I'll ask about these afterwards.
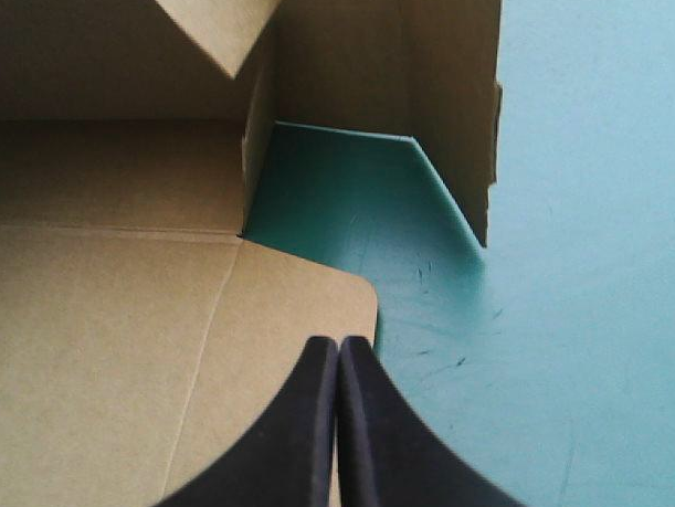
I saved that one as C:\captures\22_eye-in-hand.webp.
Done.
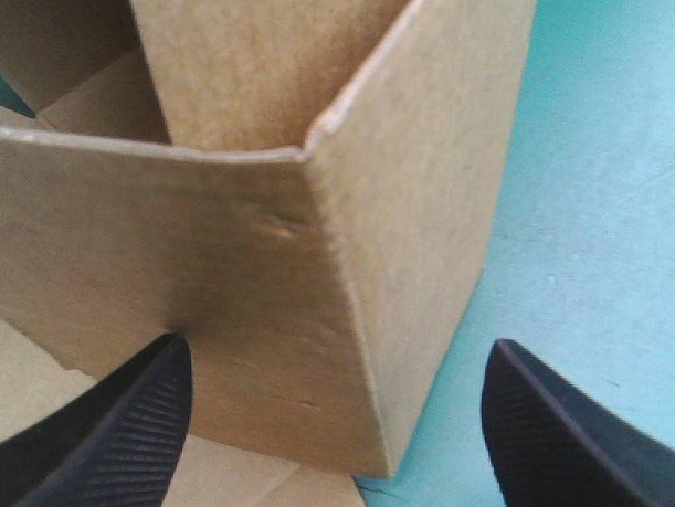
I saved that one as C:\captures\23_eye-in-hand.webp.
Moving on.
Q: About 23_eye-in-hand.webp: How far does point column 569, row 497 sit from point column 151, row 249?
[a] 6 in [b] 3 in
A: b
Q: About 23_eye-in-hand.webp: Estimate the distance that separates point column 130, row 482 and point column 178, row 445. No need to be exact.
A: 1 in.
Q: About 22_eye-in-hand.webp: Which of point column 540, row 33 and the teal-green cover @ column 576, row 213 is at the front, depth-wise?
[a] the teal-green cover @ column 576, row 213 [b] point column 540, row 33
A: a
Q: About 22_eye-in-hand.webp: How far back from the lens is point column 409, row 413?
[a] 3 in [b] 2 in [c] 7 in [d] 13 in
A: a
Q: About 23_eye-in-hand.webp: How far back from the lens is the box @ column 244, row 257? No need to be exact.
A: 3 in.
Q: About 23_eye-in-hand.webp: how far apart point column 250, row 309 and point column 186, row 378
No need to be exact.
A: 1 in.
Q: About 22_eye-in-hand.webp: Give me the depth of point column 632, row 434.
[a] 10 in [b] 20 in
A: a
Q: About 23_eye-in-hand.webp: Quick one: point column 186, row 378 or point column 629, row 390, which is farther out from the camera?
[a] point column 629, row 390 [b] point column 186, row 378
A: a
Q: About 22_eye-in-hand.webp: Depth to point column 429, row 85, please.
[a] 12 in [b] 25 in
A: a
